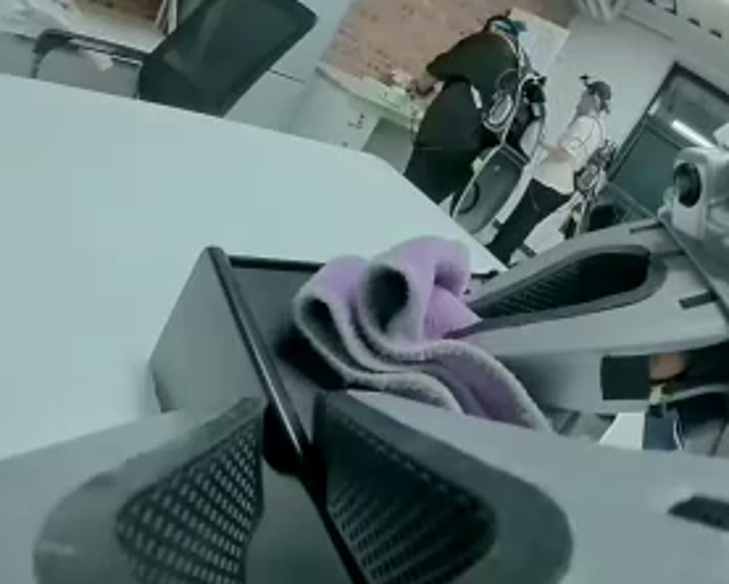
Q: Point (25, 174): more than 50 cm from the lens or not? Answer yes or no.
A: no
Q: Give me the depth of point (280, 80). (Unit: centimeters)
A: 154.1 cm
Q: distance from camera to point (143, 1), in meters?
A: 1.347 m
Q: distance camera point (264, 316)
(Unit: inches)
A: 5.7 in
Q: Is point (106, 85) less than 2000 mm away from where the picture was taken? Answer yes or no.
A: yes
